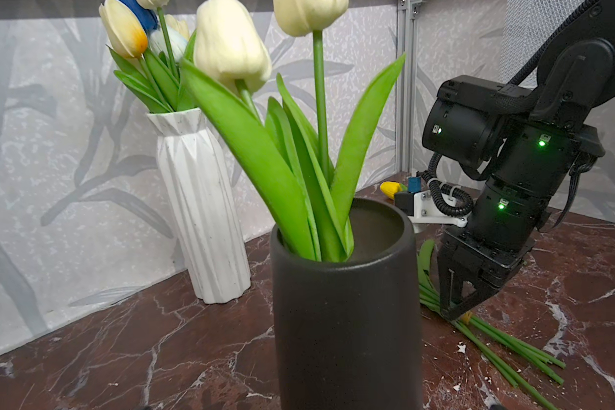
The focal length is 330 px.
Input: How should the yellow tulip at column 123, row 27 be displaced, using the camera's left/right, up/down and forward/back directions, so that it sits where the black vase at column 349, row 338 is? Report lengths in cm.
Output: right 19.5 cm, down 22.2 cm, back 16.4 cm
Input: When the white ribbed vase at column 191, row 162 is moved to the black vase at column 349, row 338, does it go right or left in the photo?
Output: right
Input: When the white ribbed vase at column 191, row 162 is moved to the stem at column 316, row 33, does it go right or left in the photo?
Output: right
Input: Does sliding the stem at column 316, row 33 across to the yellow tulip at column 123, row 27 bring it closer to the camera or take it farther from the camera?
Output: farther
